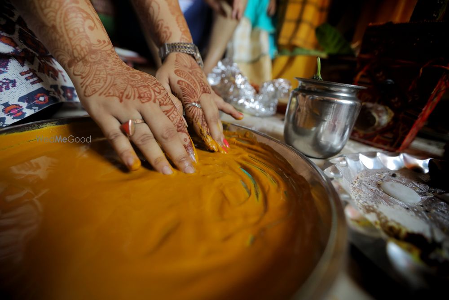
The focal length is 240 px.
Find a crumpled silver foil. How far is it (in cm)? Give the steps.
Pixel: (245, 91)
Opposite edges: (208, 74), (277, 101)
Span in the image = sqrt((277 - 208)^2 + (101 - 74)^2) = 74 px
Actual span: about 18.8 cm
Distance = focal length * actual span / span in the image = 240 * 18.8 / 74 = 61.0 cm
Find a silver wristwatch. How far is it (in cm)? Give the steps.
Pixel: (182, 49)
Opposite edges: (159, 48), (200, 54)
Span in the image = sqrt((200 - 159)^2 + (54 - 48)^2) = 41 px
Actual span: about 6.5 cm
Distance = focal length * actual span / span in the image = 240 * 6.5 / 41 = 38.0 cm
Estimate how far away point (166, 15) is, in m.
0.387
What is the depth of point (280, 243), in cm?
19.3
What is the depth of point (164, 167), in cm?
26.0
